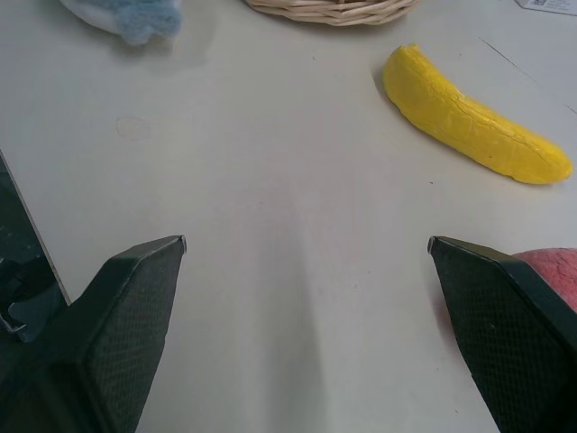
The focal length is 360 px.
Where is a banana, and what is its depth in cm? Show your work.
Location: (425, 96)
Edge pixels: (386, 64), (551, 182)
Size in the image = √((551 − 386)² + (182 − 64)²) = 203 px
True size ≈ 14.4 cm
Distance from the camera = focal length × true size / size in the image = 360 × 14.4 / 203 = 25.5 cm
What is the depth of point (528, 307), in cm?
6.3
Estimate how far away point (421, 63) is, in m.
0.240
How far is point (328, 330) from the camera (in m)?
0.170
